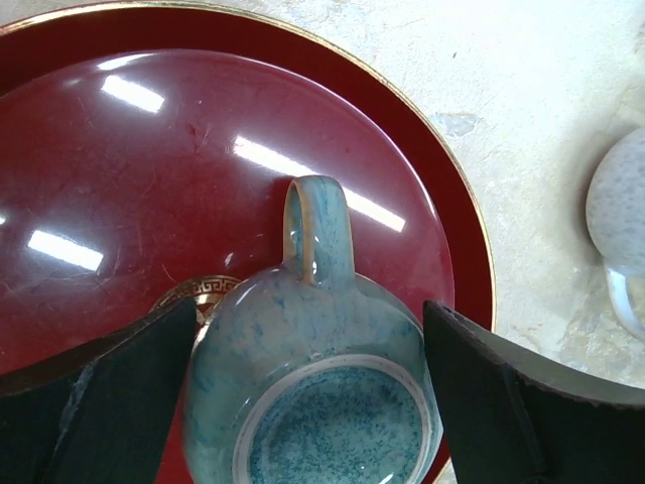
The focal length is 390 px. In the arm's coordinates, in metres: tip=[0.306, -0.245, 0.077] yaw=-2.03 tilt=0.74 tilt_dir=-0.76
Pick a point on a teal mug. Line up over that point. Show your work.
Teal mug: at (309, 387)
Spot straight below the gripper: (307, 310)
Gap right in the picture ≈ -0.006 m
Gap up in the picture ≈ -0.017 m
Picture right, in the arm's axes = (cos(yaw), sin(yaw)) = (cos(-2.03), sin(-2.03)) = (-0.443, -0.896)
Picture up, in the arm's axes = (-sin(yaw), cos(yaw)) = (0.896, -0.443)
Move = gap right × picture right + gap up × picture up = -0.006 × (-0.443, -0.896) + (-0.017) × (0.896, -0.443) = (-0.013, 0.013) m
Target = tip + move = (0.306, -0.245) + (-0.013, 0.013) = (0.293, -0.232) m
Length of the move = √((-0.013)² + 0.013²) = 0.018 m
Already lined up (within 0.02 m)? 0.018 < 0.02, so yes
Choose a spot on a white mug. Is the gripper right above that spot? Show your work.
White mug: at (617, 191)
Spot straight below the gripper: (307, 310)
Gap right in the picture ≈ 0.181 m
Gap up in the picture ≈ 0.046 m
Picture right, in the arm's axes = (cos(yaw), sin(yaw)) = (cos(-2.03), sin(-2.03)) = (-0.443, -0.896)
Picture up, in the arm's axes = (-sin(yaw), cos(yaw)) = (0.896, -0.443)
Move = gap right × picture right + gap up × picture up = 0.181 × (-0.443, -0.896) + 0.046 × (0.896, -0.443) = (-0.039, -0.183) m
Target = tip + move = (0.306, -0.245) + (-0.039, -0.183) = (0.267, -0.428) m
Length of the move = √((-0.039)² + (-0.183)²) = 0.187 m
Lined up (within 0.02 m)? 0.187 ≥ 0.02, so no
